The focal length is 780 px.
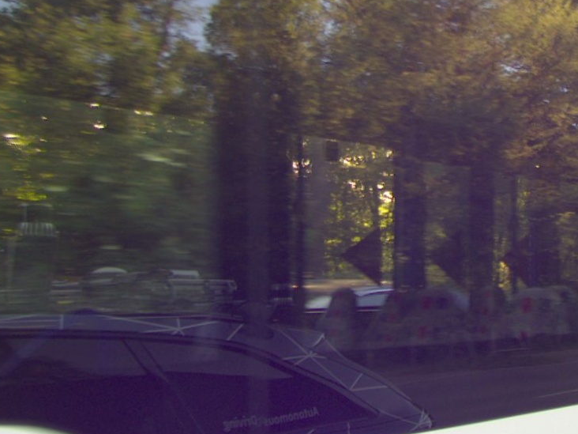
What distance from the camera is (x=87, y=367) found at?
369 centimetres

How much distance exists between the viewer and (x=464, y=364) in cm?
460

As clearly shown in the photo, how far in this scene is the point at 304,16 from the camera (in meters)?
1.47

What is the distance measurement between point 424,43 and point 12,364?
176cm

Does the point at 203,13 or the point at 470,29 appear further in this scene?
the point at 470,29

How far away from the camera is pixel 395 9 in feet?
5.45

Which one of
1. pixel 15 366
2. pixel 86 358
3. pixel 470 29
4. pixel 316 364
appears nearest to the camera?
pixel 470 29

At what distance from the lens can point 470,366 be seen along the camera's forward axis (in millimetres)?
4570

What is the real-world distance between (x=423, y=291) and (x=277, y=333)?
822 millimetres

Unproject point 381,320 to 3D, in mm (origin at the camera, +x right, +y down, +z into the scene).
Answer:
(584, 618, 4807)

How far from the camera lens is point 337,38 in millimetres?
1543

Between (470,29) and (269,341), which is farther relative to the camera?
(269,341)

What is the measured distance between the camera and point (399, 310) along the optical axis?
4213mm

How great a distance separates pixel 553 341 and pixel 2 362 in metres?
2.15

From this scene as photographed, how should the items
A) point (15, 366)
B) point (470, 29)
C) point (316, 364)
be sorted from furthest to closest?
1. point (316, 364)
2. point (15, 366)
3. point (470, 29)

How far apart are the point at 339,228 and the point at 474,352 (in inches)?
128

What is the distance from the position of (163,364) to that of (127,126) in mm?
2739

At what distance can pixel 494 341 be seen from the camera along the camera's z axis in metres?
4.45

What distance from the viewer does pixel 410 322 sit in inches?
163

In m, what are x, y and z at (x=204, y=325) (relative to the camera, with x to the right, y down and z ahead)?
(-0.43, 0.55, 4.12)

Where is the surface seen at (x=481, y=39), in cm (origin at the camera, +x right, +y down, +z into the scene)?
(45, -40, 182)

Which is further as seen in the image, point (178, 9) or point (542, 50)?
point (542, 50)

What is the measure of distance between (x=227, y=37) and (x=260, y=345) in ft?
9.23
